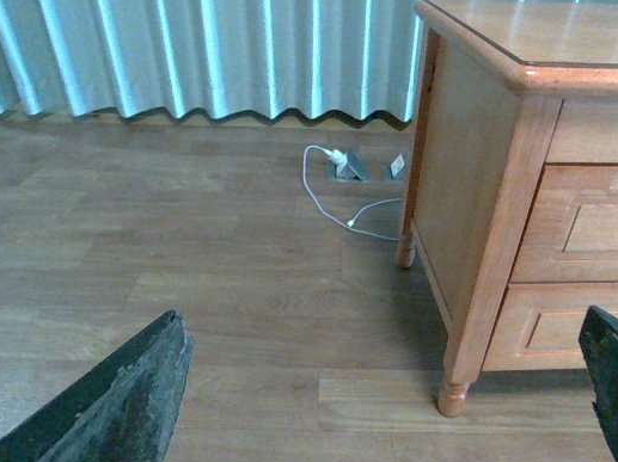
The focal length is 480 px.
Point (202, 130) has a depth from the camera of 63 in.
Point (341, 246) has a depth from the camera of 41 in.
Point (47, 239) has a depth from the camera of 42 in.
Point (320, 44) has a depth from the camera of 59 in.
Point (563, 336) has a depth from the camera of 23 in.
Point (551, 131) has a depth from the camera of 16 in.
